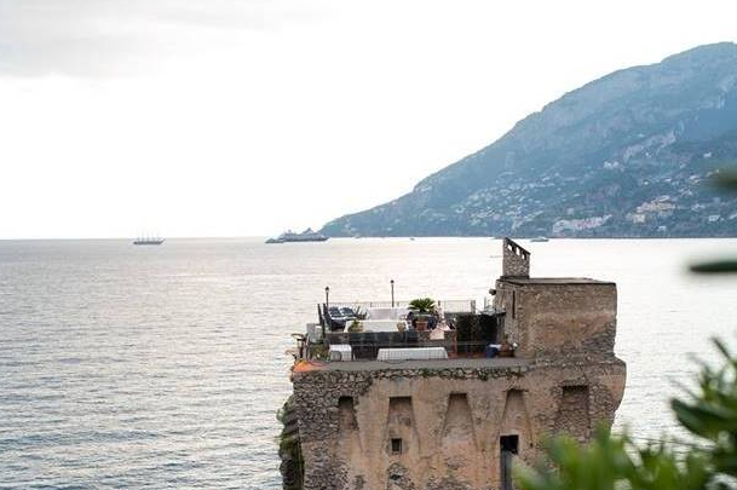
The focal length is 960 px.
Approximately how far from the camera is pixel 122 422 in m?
62.5

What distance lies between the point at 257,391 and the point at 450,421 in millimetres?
47917

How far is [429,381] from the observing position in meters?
25.8

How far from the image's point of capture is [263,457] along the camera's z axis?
54330 mm

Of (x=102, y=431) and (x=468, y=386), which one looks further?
(x=102, y=431)

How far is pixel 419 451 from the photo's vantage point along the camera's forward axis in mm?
25843

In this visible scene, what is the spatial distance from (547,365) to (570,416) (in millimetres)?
1582

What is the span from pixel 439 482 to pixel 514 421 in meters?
2.62

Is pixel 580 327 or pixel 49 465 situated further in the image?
pixel 49 465

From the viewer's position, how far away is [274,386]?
7311cm

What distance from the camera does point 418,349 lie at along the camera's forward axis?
27.5 m

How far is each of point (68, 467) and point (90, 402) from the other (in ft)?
53.1

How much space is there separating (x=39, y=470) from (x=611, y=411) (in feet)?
116

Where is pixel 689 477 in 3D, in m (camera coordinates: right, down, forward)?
(1.92, 1.39, 5.77)

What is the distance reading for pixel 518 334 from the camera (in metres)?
27.1

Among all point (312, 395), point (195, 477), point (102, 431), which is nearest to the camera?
point (312, 395)

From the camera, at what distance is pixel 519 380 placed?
26144 millimetres

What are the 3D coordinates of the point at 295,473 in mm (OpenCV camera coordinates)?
(-2473, 7794, 32841)

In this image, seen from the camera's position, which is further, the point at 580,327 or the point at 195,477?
the point at 195,477

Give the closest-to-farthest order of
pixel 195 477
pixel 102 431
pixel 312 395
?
pixel 312 395 < pixel 195 477 < pixel 102 431

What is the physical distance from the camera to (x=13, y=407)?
6502 cm

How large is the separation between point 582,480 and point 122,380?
247 feet

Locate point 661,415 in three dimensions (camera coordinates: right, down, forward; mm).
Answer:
(17856, 10407, 58717)
